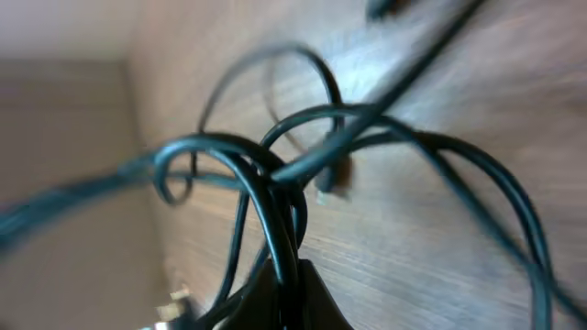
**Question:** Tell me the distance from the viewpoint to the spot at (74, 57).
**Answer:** 74.7 centimeters

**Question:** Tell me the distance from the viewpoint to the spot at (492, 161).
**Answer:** 13.5 centimeters

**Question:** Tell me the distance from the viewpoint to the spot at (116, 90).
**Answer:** 82.0 centimeters

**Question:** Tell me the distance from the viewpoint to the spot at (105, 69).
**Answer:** 80.4 centimeters

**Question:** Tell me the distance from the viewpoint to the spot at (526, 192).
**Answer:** 13.2 centimeters

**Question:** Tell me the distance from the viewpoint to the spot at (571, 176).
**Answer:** 11.9 centimeters

